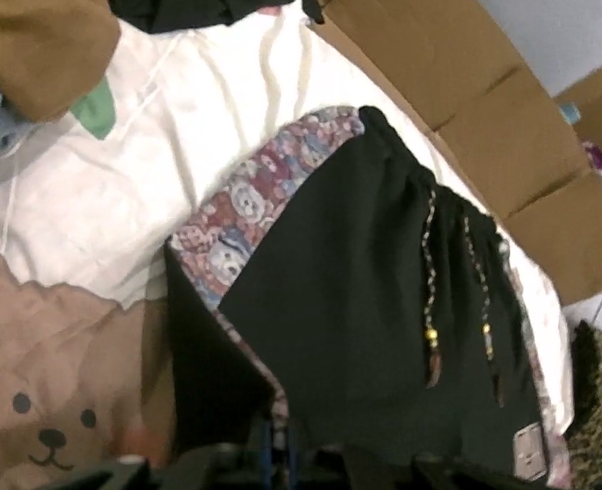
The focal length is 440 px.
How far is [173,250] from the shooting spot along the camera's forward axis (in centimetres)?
26.8

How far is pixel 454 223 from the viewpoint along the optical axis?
53.2 centimetres

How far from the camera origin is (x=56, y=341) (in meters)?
0.21

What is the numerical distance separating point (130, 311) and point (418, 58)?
66.9cm

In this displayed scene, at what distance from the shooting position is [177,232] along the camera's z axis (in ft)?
0.91

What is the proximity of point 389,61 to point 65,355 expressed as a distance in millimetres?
710

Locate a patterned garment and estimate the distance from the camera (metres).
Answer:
(255,203), 0.333 metres

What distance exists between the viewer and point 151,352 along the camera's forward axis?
24.6cm

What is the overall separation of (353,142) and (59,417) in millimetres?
376

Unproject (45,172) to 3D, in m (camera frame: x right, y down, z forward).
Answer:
(-0.160, -0.053, 0.241)

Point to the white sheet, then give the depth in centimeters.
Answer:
(138,174), 28.6 centimeters

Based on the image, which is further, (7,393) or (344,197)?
(344,197)

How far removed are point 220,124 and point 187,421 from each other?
23.8 centimetres

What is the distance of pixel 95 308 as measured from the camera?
0.23 metres

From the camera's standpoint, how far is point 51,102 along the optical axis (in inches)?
8.05

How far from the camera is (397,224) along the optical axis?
1.454 ft

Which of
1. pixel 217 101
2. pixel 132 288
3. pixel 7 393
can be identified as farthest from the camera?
pixel 217 101

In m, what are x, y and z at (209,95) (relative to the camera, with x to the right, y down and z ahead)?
(-0.077, -0.132, 0.361)

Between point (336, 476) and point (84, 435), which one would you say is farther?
point (84, 435)
